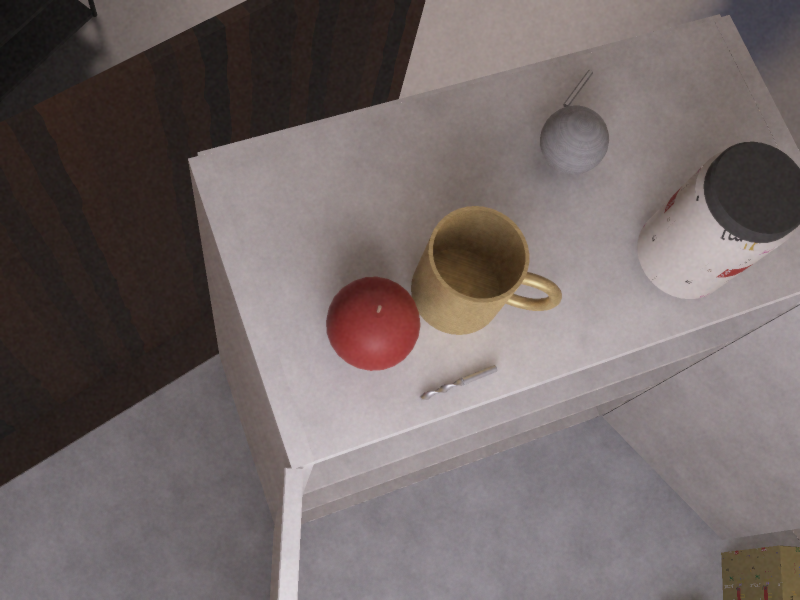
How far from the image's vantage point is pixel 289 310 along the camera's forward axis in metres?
0.755

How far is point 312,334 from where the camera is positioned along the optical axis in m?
0.752

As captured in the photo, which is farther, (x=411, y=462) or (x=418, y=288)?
(x=411, y=462)

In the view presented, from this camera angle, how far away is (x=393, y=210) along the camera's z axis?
0.793m

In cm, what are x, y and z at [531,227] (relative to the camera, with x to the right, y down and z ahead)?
(11.0, -6.1, 80.6)

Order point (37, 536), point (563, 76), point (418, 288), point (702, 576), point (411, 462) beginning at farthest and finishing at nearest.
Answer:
point (702, 576), point (37, 536), point (411, 462), point (563, 76), point (418, 288)

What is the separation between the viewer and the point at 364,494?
4.426ft

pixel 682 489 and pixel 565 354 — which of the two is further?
pixel 682 489

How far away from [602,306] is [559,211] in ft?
0.291

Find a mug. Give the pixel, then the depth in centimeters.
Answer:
[475, 270], 78.3 centimeters

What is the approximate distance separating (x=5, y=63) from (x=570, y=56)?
6.429 ft

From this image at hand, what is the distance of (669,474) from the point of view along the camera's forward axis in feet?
4.599

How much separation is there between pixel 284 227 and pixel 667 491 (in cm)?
88.4

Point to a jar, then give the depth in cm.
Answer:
(722, 220), 68.0 cm

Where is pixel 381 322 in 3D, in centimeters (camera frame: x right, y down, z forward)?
(-1.3, 1.6, 69.5)

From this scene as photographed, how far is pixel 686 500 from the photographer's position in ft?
4.651

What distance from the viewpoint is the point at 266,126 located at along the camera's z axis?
5.209 ft

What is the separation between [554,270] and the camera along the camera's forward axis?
2.614ft

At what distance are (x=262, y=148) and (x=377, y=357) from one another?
214 millimetres
